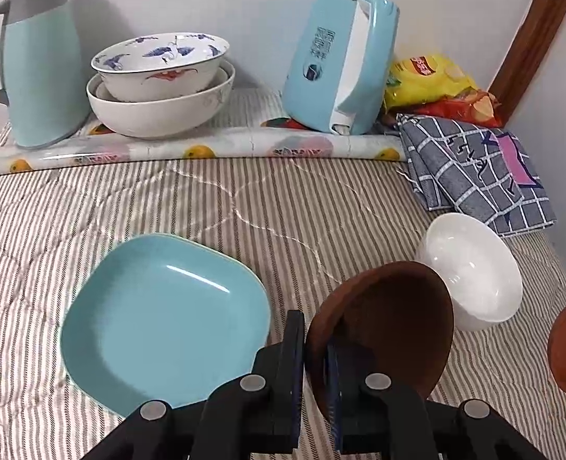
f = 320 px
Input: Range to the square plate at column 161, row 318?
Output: 0.233 metres.
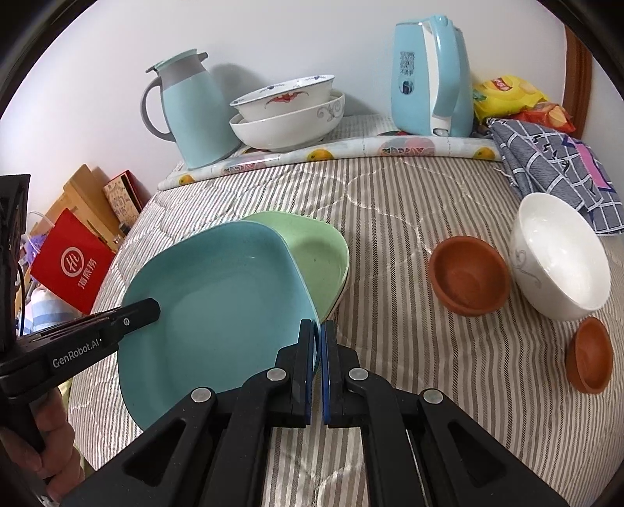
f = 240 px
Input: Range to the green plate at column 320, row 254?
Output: 0.213 metres.
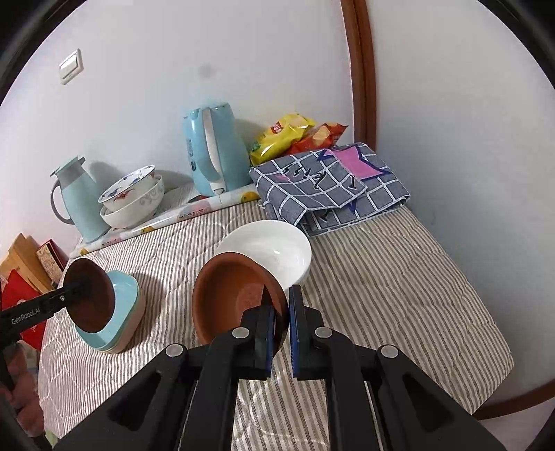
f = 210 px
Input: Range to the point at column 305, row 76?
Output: 0.463 metres.
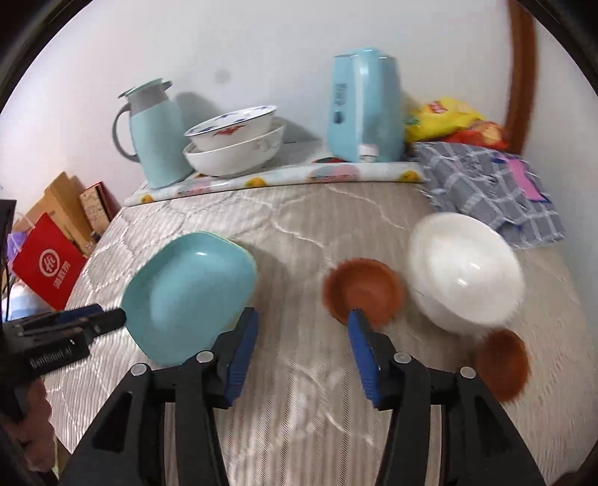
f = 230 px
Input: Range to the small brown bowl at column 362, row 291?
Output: 0.216 metres.
